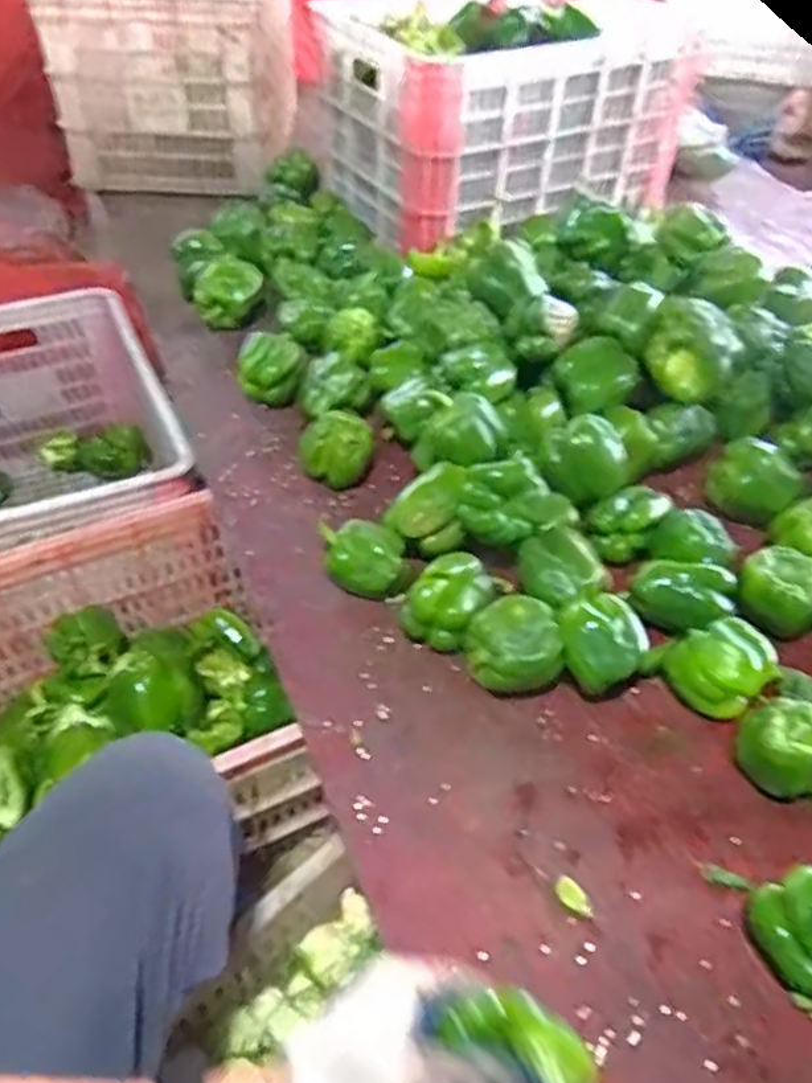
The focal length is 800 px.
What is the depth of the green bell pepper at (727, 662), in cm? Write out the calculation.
Endpoints: (681, 701), (755, 627)
True size ≈ 8.8 cm
Apparent size = √((755 − 681)² + (701 − 627)²) = 105 px
Depth = focal length × true size ÷ apparent size = 800 × 8.8 ÷ 105 = 67.0 cm
